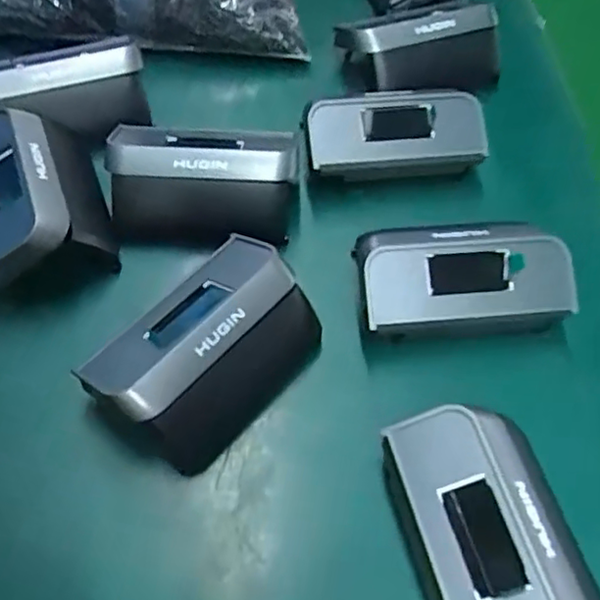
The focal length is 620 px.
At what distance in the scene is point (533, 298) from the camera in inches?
8.51

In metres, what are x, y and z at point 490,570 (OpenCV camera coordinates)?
(0.051, 0.072, 0.166)

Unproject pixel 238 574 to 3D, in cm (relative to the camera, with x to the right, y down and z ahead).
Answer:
(-1.8, 8.2, 18.4)

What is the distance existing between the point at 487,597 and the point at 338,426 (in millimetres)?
70

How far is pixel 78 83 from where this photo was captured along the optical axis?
265mm

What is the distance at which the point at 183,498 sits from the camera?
19.5cm

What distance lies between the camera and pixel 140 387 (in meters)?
0.185

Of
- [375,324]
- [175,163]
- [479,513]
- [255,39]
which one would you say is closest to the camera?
[479,513]

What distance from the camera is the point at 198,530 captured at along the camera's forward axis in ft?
0.622

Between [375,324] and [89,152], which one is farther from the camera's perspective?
[89,152]

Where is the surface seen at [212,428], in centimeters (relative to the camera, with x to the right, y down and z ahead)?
(-2.8, 4.2, 20.0)

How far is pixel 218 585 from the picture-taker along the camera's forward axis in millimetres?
183

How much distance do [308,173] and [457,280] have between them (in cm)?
7.6

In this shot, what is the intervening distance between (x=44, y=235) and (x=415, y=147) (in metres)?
0.148

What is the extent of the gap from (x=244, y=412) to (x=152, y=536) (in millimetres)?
48

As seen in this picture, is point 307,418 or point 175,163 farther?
point 175,163

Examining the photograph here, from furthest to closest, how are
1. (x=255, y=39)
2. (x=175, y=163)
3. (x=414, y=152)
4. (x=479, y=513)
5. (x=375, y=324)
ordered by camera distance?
(x=255, y=39) > (x=414, y=152) > (x=175, y=163) > (x=375, y=324) > (x=479, y=513)

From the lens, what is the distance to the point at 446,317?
213 millimetres

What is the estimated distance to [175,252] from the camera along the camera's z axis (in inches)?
9.80

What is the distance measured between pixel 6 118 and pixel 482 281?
192mm

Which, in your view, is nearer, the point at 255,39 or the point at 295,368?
the point at 295,368

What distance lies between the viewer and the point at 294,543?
0.613ft

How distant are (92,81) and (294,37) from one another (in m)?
0.098
